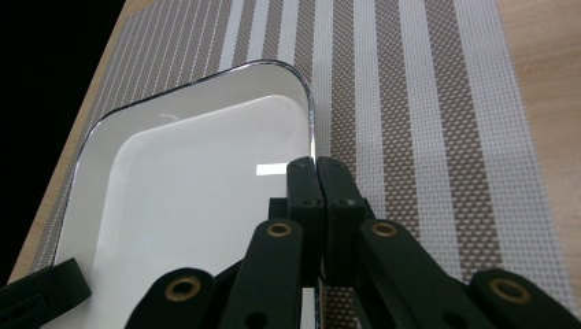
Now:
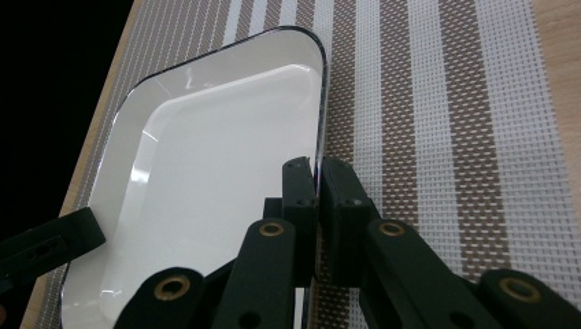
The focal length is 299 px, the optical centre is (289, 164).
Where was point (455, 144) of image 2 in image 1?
[449, 157]
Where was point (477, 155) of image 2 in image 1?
[469, 166]
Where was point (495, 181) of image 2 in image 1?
[485, 189]
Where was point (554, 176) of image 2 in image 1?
[533, 184]
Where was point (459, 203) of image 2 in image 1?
[455, 208]
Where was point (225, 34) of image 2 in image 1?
[223, 50]
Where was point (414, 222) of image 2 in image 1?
[415, 226]
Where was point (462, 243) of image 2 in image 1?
[459, 243]
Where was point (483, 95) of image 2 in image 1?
[471, 115]
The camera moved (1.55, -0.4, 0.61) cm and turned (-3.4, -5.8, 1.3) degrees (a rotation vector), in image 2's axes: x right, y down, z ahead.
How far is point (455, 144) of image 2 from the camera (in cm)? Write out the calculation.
Match in image 1: (449, 157)
Lens distortion: small
Corrected for the turn = (449, 157) rotated by (3.4, 5.8, -1.3) degrees = (491, 134)
Disparity in x = 491 − 455 = 36 px
Pixels from centre = 491 − 289 = 202 px
Depth = (focal length × move right − pixels from centre × move ahead) ÷ disparity = (299 × 1.55 − 202 × 0.61) ÷ 36 = (463.45 − 123.22) ÷ 36 = 340.23 ÷ 36 = 9.5 cm
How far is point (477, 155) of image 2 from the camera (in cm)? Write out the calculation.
Match in image 1: (469, 166)
Lens distortion: small
Corrected for the turn = (469, 166) rotated by (3.4, 5.8, -1.3) degrees = (513, 143)
Disparity in x = 513 − 477 = 36 px
Pixels from centre = 513 − 289 = 224 px
Depth = (focal length × move right − pixels from centre × move ahead) ÷ disparity = (299 × 1.55 − 224 × 0.61) ÷ 36 = (463.45 − 136.64) ÷ 36 = 326.81 ÷ 36 = 9.1 cm
